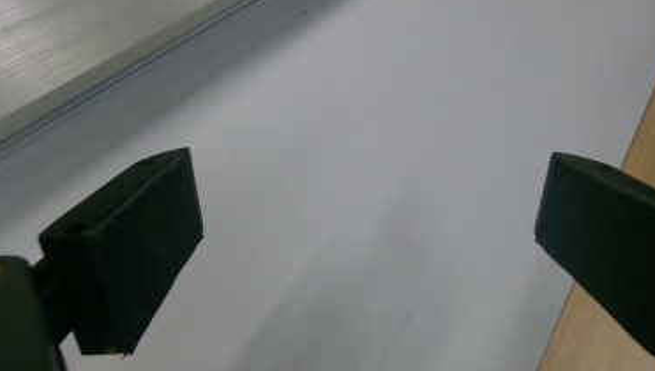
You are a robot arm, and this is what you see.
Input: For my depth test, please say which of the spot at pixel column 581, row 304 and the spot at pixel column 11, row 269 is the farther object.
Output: The spot at pixel column 581, row 304.
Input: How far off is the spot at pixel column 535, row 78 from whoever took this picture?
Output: About 8.6 inches.
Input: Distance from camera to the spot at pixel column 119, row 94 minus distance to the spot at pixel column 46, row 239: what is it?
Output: About 5.7 inches.
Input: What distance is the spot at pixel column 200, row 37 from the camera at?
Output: About 9.4 inches.
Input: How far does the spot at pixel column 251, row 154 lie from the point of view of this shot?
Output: About 7.3 inches.
